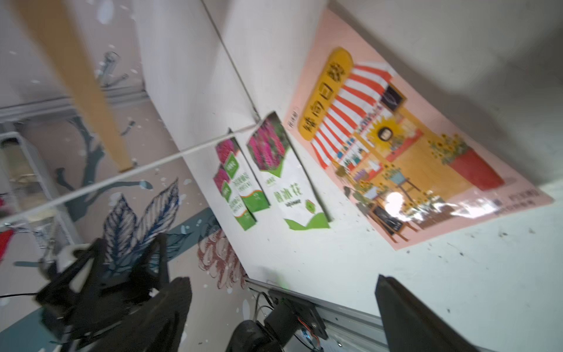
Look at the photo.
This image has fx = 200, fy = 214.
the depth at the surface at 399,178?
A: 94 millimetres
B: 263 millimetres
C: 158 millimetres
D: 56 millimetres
C
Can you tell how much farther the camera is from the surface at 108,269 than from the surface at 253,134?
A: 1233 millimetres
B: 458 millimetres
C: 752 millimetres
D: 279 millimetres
D
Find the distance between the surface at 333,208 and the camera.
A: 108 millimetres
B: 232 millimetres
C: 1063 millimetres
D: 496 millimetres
B
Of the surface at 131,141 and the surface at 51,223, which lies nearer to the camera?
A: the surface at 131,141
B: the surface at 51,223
B
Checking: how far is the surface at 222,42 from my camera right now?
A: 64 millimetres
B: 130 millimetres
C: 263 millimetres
C
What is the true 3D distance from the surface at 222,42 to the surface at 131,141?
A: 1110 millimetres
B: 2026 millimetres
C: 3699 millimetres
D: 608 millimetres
D
